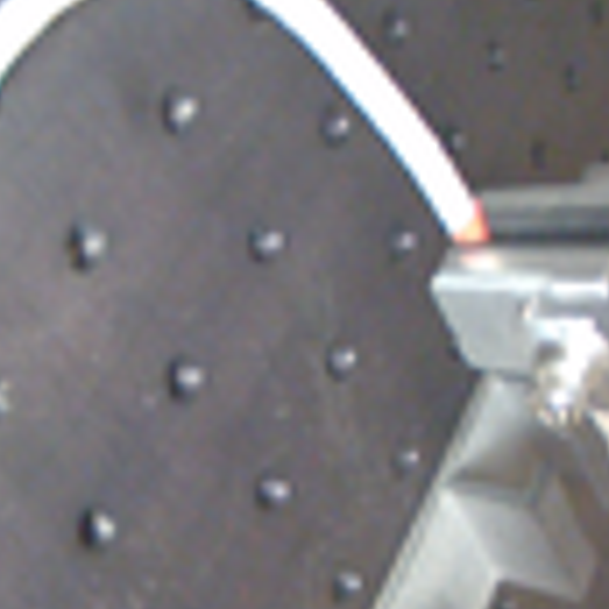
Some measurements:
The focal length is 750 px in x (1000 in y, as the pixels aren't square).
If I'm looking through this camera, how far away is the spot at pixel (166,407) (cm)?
12.5 cm

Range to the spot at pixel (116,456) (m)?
0.120 m

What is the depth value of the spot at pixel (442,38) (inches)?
6.6 in

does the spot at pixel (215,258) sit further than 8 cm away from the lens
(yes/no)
Yes

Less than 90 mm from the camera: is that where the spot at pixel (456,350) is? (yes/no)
No

